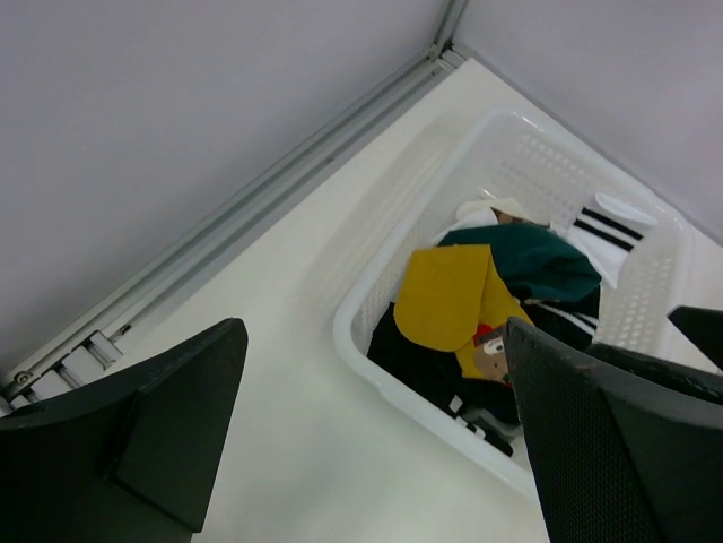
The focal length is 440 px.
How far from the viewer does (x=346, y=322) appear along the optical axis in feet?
1.127

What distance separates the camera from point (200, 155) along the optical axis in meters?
0.425

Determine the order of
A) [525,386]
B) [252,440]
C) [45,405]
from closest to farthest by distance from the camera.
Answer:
[45,405], [525,386], [252,440]

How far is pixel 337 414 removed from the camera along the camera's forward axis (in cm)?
41.5

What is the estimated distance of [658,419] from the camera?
0.223 feet

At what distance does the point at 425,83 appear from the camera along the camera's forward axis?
0.652 meters

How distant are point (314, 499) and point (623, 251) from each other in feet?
1.399

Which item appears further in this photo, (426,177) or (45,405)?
(426,177)

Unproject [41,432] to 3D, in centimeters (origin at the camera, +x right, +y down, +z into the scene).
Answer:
(-4.5, 2.2, 6.0)

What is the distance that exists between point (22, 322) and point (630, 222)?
610 millimetres

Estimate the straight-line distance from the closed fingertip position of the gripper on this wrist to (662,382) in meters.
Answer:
0.149

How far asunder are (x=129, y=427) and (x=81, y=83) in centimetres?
28.4

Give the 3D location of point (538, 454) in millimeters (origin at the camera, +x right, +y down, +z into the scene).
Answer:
(46, 49, 118)

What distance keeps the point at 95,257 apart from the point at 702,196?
29.84 inches

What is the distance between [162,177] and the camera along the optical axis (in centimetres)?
40.1

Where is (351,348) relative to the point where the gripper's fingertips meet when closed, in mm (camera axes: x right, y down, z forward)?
(-13, 39, 187)

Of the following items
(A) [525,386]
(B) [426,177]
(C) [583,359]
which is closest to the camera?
(C) [583,359]

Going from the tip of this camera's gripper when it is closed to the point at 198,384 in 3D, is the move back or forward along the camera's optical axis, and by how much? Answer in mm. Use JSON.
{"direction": "back", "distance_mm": 38}

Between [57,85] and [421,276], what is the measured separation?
318 millimetres

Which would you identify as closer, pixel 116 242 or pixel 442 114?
pixel 116 242

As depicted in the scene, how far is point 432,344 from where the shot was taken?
1.360 ft

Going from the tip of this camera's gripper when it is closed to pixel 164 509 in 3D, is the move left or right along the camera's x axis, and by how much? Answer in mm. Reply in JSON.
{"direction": "left", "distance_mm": 45}

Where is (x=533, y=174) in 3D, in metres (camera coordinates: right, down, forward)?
(0.194, -0.114, 0.513)

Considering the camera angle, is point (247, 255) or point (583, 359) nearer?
point (583, 359)

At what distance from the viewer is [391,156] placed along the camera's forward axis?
554 mm

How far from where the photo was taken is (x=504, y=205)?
1.750ft
